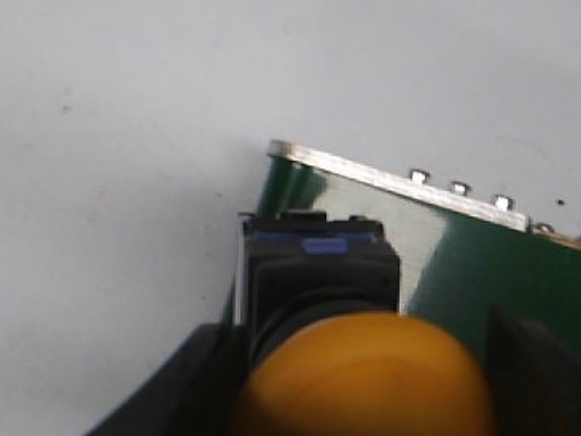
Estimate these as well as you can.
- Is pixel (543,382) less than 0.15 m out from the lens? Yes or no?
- Yes
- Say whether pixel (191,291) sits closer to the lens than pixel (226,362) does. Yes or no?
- No
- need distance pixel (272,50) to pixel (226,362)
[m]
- 0.196 m
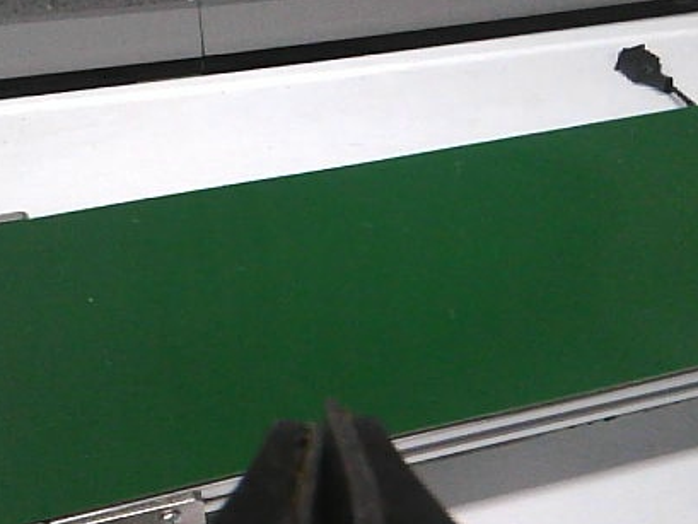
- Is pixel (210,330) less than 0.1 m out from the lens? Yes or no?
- No
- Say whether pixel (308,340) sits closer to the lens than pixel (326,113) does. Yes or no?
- Yes
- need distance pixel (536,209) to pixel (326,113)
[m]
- 0.192 m
